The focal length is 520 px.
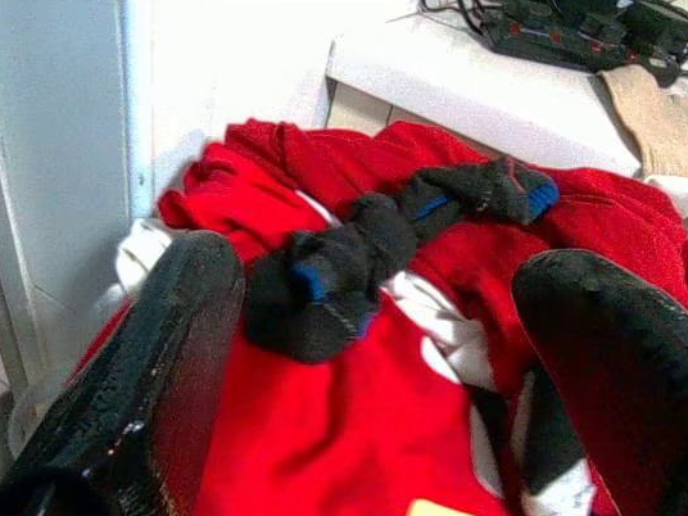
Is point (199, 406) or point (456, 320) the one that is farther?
point (456, 320)

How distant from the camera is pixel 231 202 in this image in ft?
0.814

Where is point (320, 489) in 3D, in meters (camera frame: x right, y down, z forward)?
(-0.008, 0.082, 0.186)

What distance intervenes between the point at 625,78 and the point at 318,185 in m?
0.415

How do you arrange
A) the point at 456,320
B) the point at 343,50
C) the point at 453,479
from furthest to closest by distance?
the point at 343,50 > the point at 456,320 > the point at 453,479

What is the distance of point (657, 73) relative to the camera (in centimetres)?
58.7

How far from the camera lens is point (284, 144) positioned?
0.990 feet

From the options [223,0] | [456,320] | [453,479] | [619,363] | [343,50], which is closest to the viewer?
[619,363]

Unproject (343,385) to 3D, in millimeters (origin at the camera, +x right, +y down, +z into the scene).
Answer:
(0, 51, 210)

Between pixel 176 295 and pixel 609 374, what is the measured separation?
0.063m

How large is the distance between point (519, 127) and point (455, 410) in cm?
27.5

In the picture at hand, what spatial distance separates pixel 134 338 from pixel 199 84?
0.292 m

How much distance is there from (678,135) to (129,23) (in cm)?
45.2

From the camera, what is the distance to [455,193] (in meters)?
0.276

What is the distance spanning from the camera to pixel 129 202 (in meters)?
0.333

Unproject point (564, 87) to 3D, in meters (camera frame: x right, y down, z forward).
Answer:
(0.217, -0.168, 0.505)

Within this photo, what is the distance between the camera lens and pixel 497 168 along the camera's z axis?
29.2 centimetres

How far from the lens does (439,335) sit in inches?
10.36

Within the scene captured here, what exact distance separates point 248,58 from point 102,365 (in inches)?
13.02

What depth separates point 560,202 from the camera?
0.286 meters

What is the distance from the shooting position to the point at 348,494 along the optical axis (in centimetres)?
18.8
